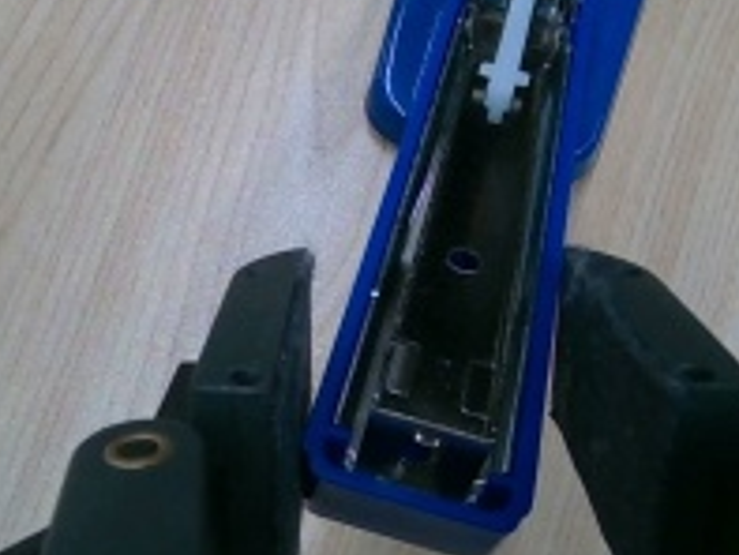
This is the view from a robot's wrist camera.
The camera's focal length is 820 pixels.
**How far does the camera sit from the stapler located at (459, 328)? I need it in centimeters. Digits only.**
9.0

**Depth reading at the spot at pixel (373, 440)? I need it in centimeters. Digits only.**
8.3

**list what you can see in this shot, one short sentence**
A blue stapler between two black gripper fingers, over a light wood-grain surface.

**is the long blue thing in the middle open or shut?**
open

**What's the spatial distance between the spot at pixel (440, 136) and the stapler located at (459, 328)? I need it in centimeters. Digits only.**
2.9

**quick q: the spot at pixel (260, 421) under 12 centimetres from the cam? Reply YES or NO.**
YES

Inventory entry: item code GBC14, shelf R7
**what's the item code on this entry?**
GBC14

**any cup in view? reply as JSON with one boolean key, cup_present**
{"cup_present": false}

